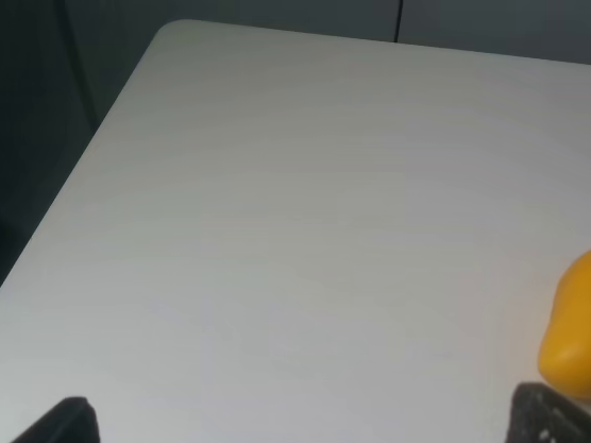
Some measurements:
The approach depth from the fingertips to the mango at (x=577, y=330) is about 19.3 cm.
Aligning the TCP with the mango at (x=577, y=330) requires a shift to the right.
